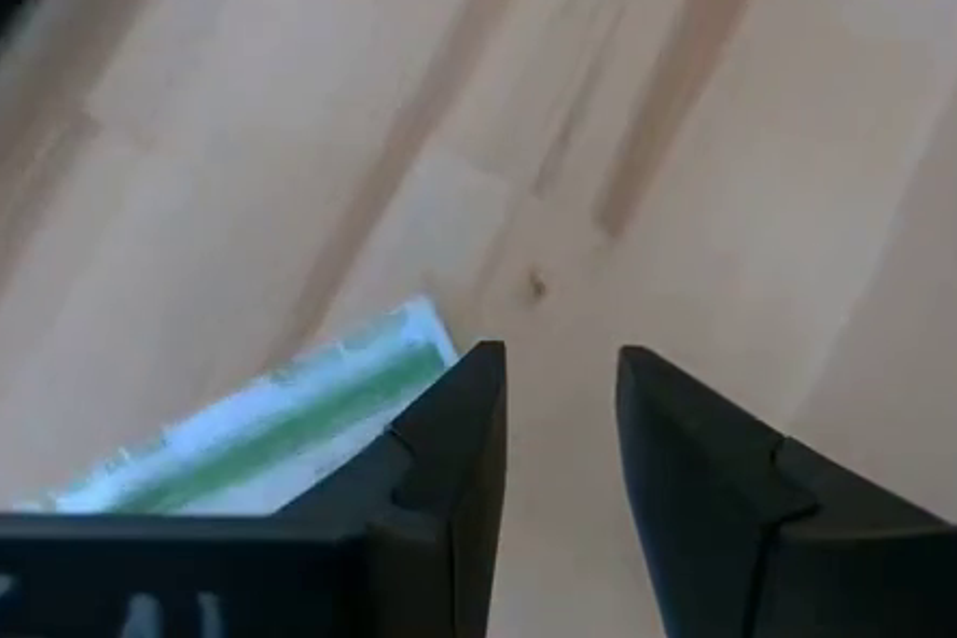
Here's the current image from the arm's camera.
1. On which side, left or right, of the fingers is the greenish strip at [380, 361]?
left
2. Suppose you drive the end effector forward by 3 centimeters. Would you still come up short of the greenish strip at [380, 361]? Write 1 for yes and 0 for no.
0
